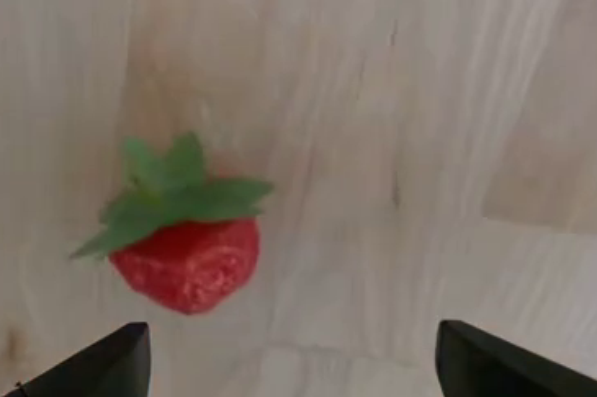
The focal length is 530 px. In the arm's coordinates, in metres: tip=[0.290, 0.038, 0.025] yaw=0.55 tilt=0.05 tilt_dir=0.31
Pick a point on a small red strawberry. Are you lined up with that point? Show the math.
Small red strawberry: pixel (185, 242)
Spot straight below the gripper: (274, 274)
Gap right in the picture ≈ -0.022 m
Gap up in the picture ≈ 0.017 m
Picture right, in the arm's axes = (cos(yaw), sin(yaw)) = (cos(0.55), sin(0.55)) = (0.853, 0.523)
Picture up, in the arm's axes = (-sin(yaw), cos(yaw)) = (-0.523, 0.853)
Move = gap right × picture right + gap up × picture up = -0.022 × (0.853, 0.523) + 0.017 × (-0.523, 0.853) = (-0.028, 0.003) m
Target = tip + move = (0.290, 0.038) + (-0.028, 0.003) = (0.262, 0.041) m
Distance to move = √((-0.028)² + 0.003²) = 0.028 m
Lined up (within 0.02 m)? 0.028 ≥ 0.02, so no
